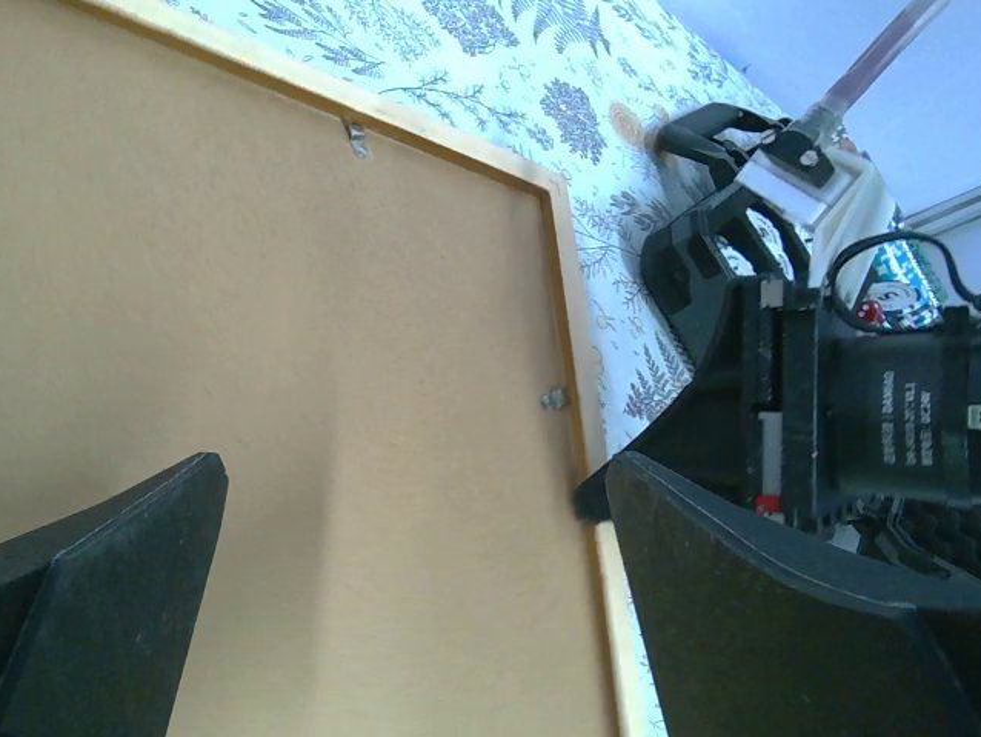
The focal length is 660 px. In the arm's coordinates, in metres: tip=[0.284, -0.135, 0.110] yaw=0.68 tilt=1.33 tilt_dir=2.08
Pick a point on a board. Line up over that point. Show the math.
Board: pixel (111, 277)
Spot straight below the gripper: (254, 526)
Offset right in the image ~ -0.059 m
Offset up in the image ~ 0.076 m
Image right, in the arm's axes = (cos(yaw), sin(yaw)) = (cos(0.68), sin(0.68)) = (0.778, 0.629)
Image up, in the arm's axes = (-sin(yaw), cos(yaw)) = (-0.629, 0.778)
Move = offset right * image right + offset up * image up = -0.059 * (0.778, 0.629) + 0.076 * (-0.629, 0.778) = (-0.094, 0.022) m
New position = tip + move = (0.284, -0.135) + (-0.094, 0.022) = (0.190, -0.113) m
Length of the move = sqrt((-0.094)**2 + 0.022**2) = 0.097 m
Lined up to begin with (within 0.02 m)? 0.097 >= 0.02, so no
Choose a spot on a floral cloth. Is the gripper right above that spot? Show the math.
Floral cloth: pixel (554, 76)
Spot straight below the gripper: (254, 526)
Offset right in the image ~ 0.167 m
Offset up in the image ~ 0.308 m
Image right, in the arm's axes = (cos(yaw), sin(yaw)) = (cos(0.68), sin(0.68)) = (0.778, 0.629)
Image up, in the arm's axes = (-sin(yaw), cos(yaw)) = (-0.629, 0.778)
Move = offset right * image right + offset up * image up = 0.167 * (0.778, 0.629) + 0.308 * (-0.629, 0.778) = (-0.064, 0.345) m
New position = tip + move = (0.284, -0.135) + (-0.064, 0.345) = (0.220, 0.210) m
Length of the move = sqrt((-0.064)**2 + 0.345**2) = 0.351 m
Lined up (within 0.02 m)? 0.351 >= 0.02, so no
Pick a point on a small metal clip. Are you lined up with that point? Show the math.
Small metal clip: pixel (355, 130)
Spot straight below the gripper: (254, 526)
Offset right in the image ~ 0.026 m
Offset up in the image ~ 0.183 m
Image right, in the arm's axes = (cos(yaw), sin(yaw)) = (cos(0.68), sin(0.68)) = (0.778, 0.629)
Image up, in the arm's axes = (-sin(yaw), cos(yaw)) = (-0.629, 0.778)
Move = offset right * image right + offset up * image up = 0.026 * (0.778, 0.629) + 0.183 * (-0.629, 0.778) = (-0.095, 0.159) m
New position = tip + move = (0.284, -0.135) + (-0.095, 0.159) = (0.189, 0.024) m
Length of the move = sqrt((-0.095)**2 + 0.159**2) = 0.185 m
Lined up (within 0.02 m)? 0.185 >= 0.02, so no
